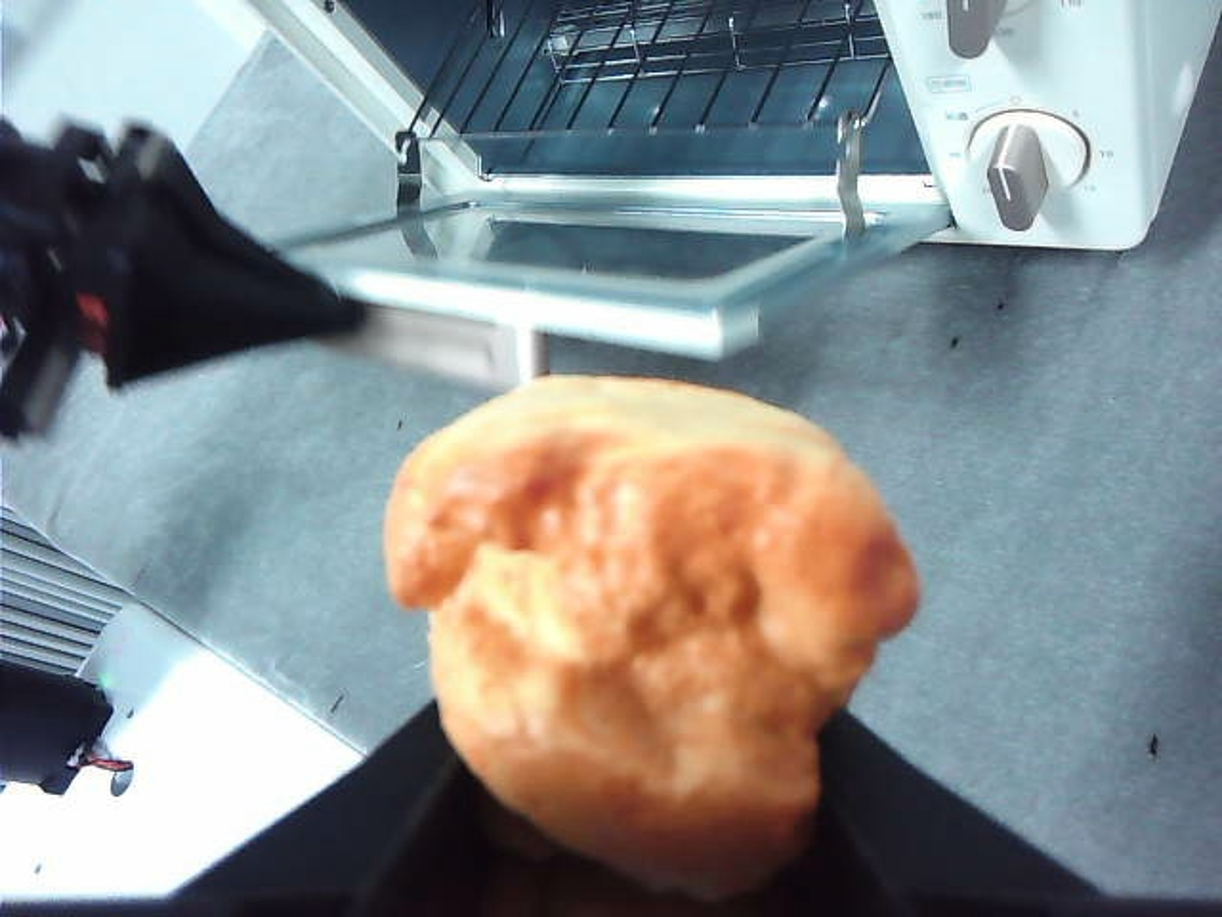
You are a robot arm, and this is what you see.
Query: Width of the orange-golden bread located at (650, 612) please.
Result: 47 millimeters wide.
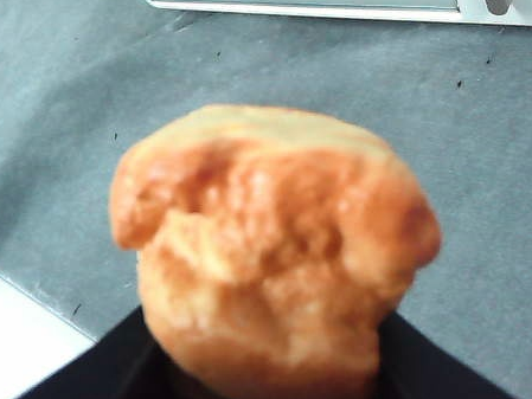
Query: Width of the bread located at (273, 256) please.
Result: 47 millimeters wide.
